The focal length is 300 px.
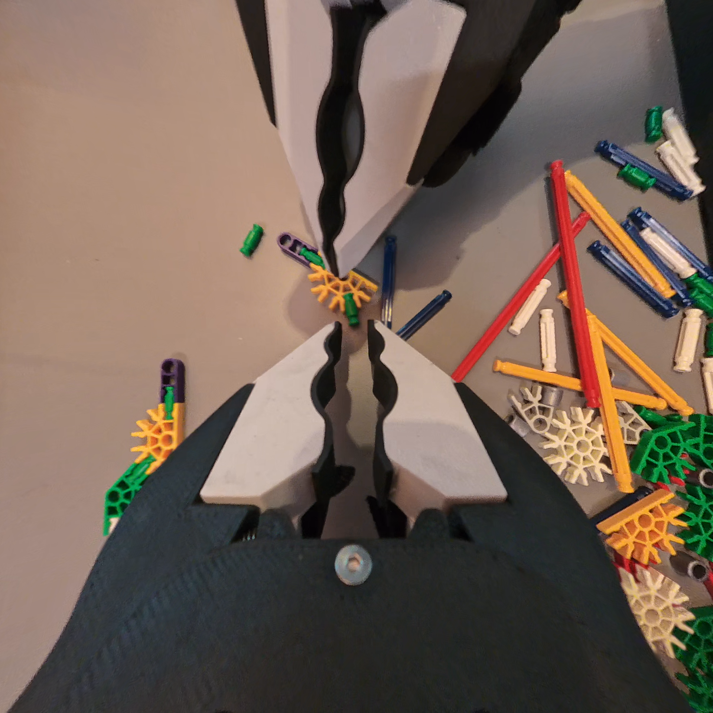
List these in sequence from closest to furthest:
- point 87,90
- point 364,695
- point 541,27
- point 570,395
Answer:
1. point 364,695
2. point 541,27
3. point 570,395
4. point 87,90

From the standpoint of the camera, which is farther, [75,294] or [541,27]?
[75,294]

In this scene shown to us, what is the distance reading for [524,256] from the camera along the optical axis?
166mm

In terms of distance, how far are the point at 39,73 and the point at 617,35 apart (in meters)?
0.347

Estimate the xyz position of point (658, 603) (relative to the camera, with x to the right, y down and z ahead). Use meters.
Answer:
(0.139, 0.114, 0.138)

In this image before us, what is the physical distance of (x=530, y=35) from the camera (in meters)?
0.073

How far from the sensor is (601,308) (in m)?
0.162

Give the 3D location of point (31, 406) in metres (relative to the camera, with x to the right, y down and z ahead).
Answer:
(-0.177, 0.027, 0.163)

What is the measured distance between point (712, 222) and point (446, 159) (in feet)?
0.540

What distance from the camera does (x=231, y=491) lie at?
0.064 m

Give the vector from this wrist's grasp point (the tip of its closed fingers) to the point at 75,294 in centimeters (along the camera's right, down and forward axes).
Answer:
(-15.8, -2.0, 1.7)

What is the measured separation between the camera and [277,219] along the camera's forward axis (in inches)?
6.73

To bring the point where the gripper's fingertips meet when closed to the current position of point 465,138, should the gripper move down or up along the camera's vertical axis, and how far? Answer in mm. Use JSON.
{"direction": "up", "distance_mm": 63}

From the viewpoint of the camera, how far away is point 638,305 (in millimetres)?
162

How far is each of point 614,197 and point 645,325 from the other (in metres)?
0.074

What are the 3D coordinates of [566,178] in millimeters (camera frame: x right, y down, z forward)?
(115, -98, 164)

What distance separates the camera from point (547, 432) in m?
0.156

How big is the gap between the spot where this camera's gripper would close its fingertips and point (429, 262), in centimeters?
5.7

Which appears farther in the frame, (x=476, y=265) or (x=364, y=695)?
(x=476, y=265)

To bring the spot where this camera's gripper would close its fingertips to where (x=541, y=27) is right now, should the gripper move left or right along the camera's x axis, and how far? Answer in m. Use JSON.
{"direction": "right", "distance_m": 0.045}

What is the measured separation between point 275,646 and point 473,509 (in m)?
0.041

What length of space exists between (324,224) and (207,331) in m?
0.088

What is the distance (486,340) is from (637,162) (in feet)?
0.428

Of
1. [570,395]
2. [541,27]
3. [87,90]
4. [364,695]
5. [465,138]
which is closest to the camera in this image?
[364,695]

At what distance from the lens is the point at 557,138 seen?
0.172 m

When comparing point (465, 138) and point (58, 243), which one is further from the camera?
point (58, 243)

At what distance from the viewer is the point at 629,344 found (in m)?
0.160
